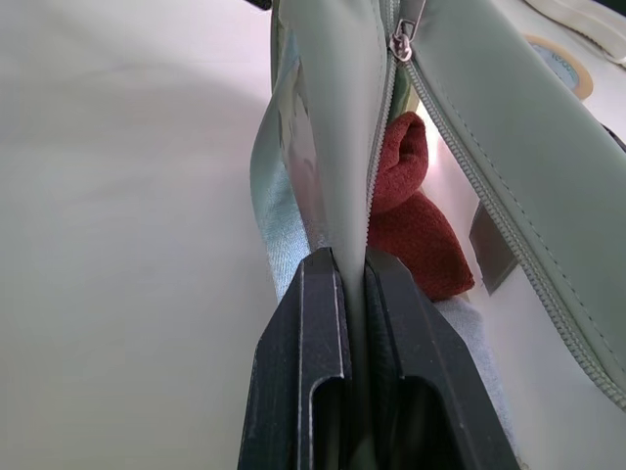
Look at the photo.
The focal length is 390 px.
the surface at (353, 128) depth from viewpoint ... 0.087 m
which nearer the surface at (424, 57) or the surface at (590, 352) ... the surface at (590, 352)
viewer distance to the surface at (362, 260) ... 0.078 m
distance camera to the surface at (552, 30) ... 0.504 m
